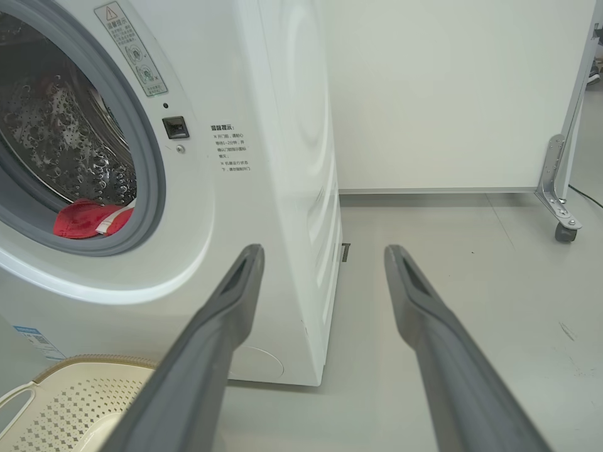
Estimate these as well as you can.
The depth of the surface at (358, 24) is 69.2 centimetres.
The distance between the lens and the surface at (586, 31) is 61.2 centimetres.
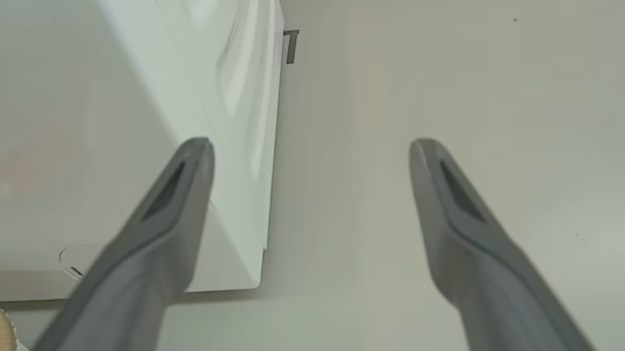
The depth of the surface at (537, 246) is 48.4 centimetres.
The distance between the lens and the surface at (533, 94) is 59.9 centimetres.
